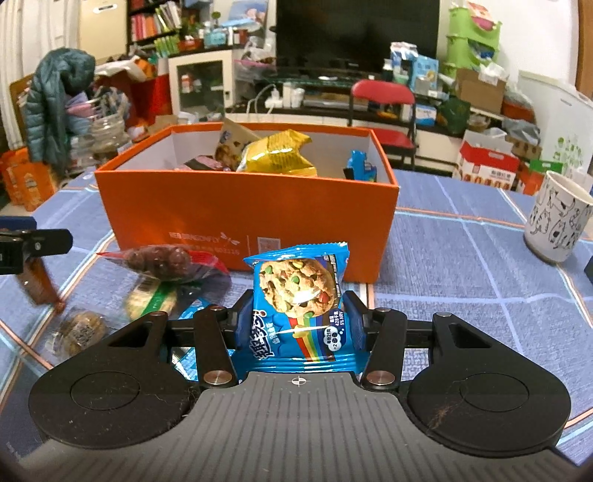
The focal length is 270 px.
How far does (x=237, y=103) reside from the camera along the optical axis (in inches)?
60.47

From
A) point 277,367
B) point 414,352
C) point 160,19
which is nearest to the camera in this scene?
point 277,367

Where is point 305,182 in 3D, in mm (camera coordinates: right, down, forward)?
(2, -36, 199)

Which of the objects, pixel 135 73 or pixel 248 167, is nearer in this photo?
pixel 248 167

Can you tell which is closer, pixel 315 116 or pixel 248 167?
pixel 248 167

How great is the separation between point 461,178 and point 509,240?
1133mm

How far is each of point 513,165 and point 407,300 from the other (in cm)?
143.8

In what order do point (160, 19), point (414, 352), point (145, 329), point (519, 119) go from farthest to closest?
point (160, 19) → point (519, 119) → point (414, 352) → point (145, 329)

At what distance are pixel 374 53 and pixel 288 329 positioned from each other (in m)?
1.756

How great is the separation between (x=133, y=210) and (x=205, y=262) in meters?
0.102

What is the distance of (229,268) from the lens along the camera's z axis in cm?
26.5

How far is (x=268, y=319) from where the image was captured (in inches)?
4.81

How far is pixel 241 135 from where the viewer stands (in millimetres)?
319

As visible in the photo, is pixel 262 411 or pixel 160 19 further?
pixel 160 19

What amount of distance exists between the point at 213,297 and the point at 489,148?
1.556 m

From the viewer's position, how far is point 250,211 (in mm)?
219

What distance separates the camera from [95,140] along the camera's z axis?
359 millimetres

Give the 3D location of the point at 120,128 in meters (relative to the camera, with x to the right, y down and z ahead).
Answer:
(-0.313, -0.178, 0.375)

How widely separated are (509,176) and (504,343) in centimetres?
142.3

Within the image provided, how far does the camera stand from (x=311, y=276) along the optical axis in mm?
137

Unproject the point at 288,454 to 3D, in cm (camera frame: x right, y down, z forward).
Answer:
(-0.2, 3.8, 3.6)

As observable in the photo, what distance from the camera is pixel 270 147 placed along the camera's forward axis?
257 millimetres

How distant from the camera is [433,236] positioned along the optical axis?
1.049 ft
